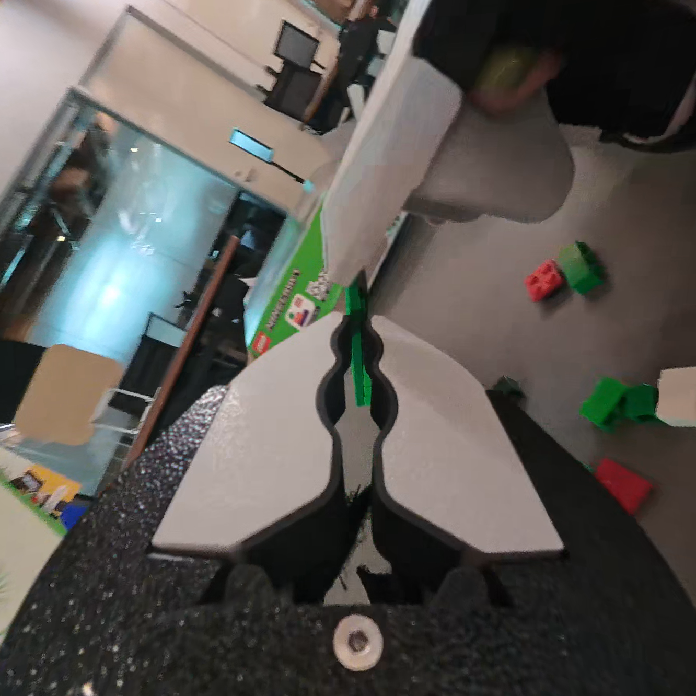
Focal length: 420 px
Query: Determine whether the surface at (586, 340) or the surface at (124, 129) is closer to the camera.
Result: The surface at (586, 340)
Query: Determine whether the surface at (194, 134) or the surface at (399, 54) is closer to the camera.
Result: The surface at (399, 54)
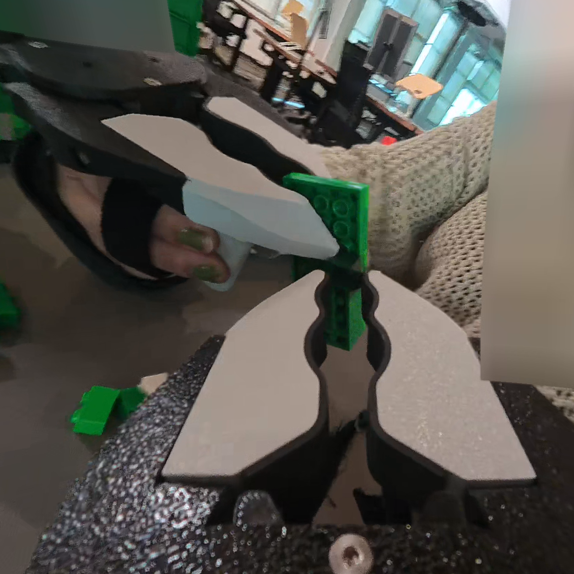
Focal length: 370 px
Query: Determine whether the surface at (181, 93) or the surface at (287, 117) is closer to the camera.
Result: The surface at (181, 93)
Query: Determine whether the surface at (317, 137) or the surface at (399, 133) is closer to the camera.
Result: The surface at (399, 133)
